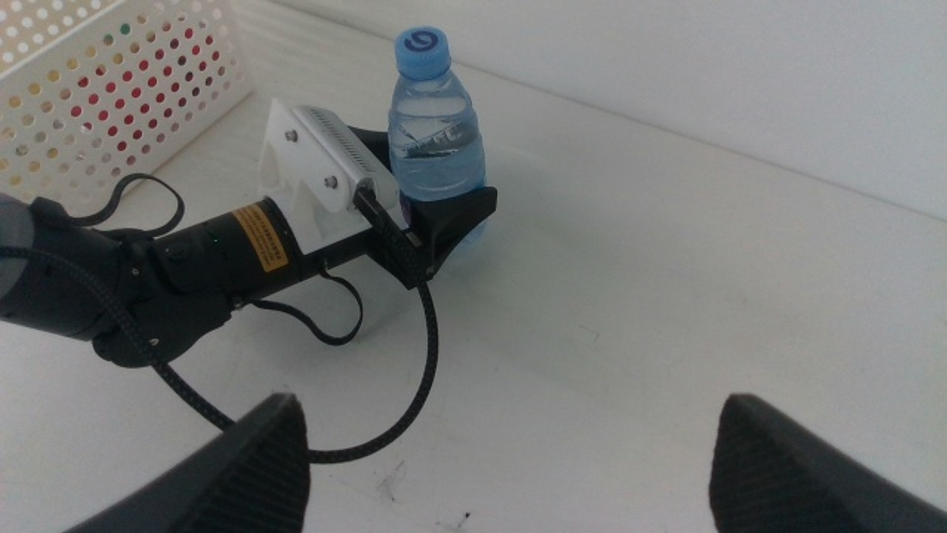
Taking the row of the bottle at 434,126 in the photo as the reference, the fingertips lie below it.
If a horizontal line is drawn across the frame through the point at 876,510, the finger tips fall above it.
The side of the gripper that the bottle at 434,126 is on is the left.
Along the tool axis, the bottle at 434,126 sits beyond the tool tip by 12 in.
